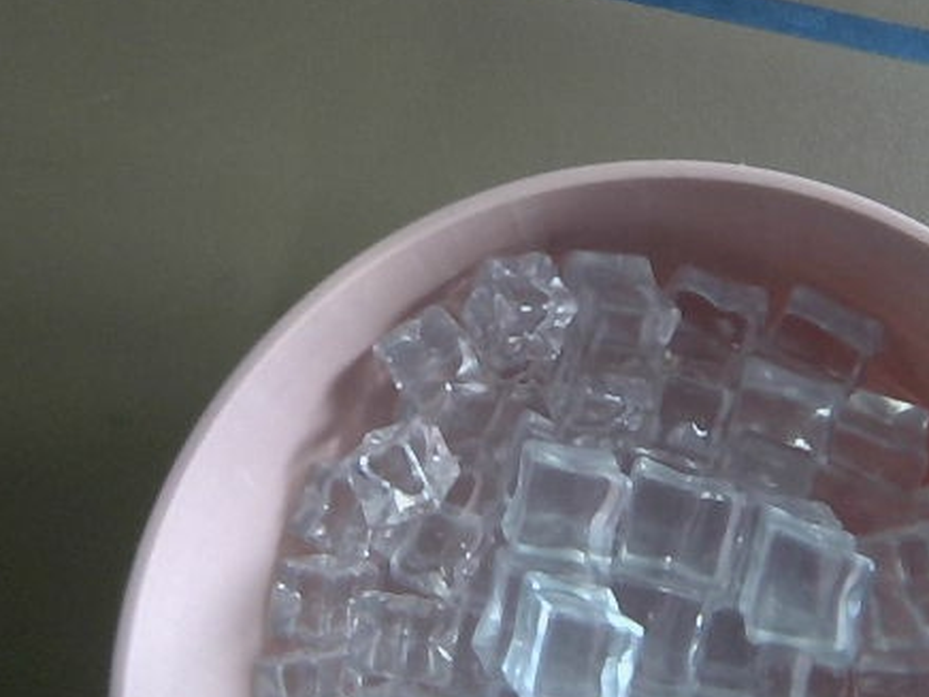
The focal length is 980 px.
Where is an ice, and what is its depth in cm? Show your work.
Pixel: (576, 649)
Edges: (512, 642), (633, 667)
Apparent span = √((633 - 512)² + (667 - 642)²) = 124 px
Physical span ≈ 2.7 cm
Distance from the camera = focal length · physical span / apparent span = 980 · 2.7 / 124 = 21.3 cm
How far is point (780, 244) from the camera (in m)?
0.212
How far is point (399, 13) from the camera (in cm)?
28.6
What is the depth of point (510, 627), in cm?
21.7
